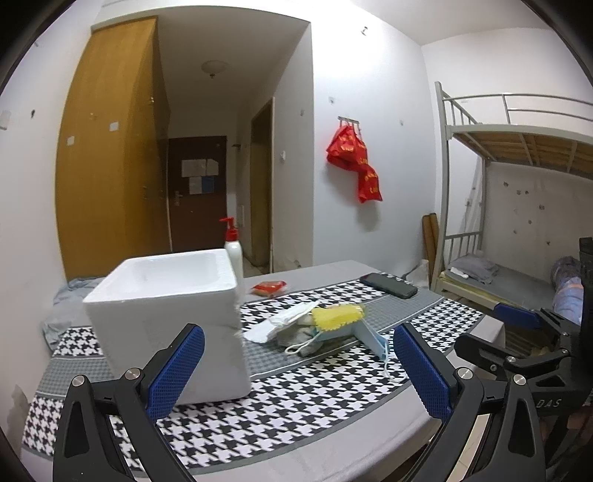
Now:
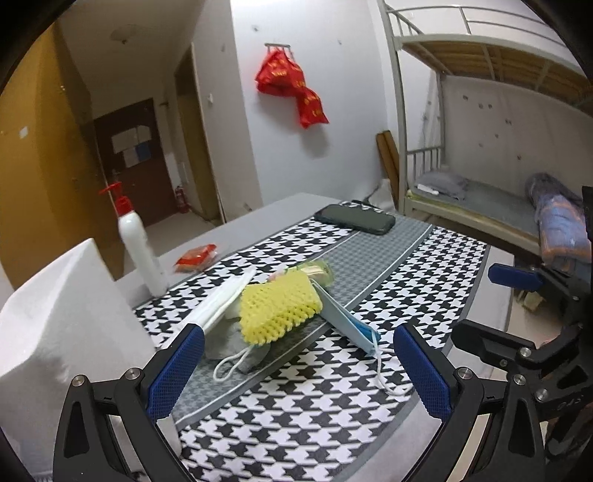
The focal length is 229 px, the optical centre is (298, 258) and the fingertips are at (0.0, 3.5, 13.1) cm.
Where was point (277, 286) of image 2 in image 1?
[334, 309]
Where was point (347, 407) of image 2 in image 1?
[363, 382]
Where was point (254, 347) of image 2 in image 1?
[314, 341]
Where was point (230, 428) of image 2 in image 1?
[288, 383]
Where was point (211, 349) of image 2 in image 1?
[282, 340]
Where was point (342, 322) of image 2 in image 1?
[369, 338]
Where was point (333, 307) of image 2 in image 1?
[366, 329]
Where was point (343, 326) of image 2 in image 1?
[369, 341]
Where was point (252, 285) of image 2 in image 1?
[318, 308]
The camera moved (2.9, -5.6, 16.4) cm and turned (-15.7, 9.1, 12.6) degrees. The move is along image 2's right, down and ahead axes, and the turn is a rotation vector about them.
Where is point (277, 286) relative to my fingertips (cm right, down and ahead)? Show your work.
Match in image 1: (334, 309)
Lens distortion: small
Corrected for the turn = (334, 309) rotated by (15.7, -9.1, -12.6) degrees = (300, 241)
Disparity in y = 241 − 286 = -45 px
Pixels from centre = 241 − 258 = -17 px
Depth = (focal length × move down − pixels from centre × move ahead) ÷ disparity = (229 × (-5.6) − (-17) × 16.4) ÷ (-45) = (-1282.4 − (-278.8)) ÷ (-45) = -1003.6 ÷ (-45) = 22.3 cm
Right of the camera = (x − centre x) × depth ÷ focal length = (277 − 298) × 22.3 ÷ 229 = -2.0 cm
Down from the camera = (y − centre y) × depth ÷ focal length = (286 − 258) × 22.3 ÷ 229 = 2.7 cm
From the fingertips = (right, down, depth) − fingertips = (-2.0, 2.7, 22.3) − (0.0, 3.5, 13.1) = (-2.0, -0.8, 9.2) cm
Is that point where the fingertips would close? no
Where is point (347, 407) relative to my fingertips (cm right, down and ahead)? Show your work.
Match in image 1: (363, 382)
Lens distortion: large, but it has little effect on this depth
Corrected for the turn = (363, 382) rotated by (15.7, -9.1, -12.6) degrees = (337, 296)
Disparity in y = 296 − 407 = -111 px
Pixels from centre = 296 − 258 = 38 px
Depth = (focal length × move down − pixels from centre × move ahead) ÷ disparity = (229 × (-5.6) − 38 × 16.4) ÷ (-111) = (-1282.4 − 623.2) ÷ (-111) = -1905.6 ÷ (-111) = 17.2 cm
Right of the camera ≈ 4.4 cm
Down from the camera ≈ 13.6 cm
From the fingertips = (right, down, depth) − fingertips = (4.4, 13.6, 17.2) − (0.0, 3.5, 13.1) = (4.4, 10.1, 4.1) cm
Is that point where the fingertips would close? no
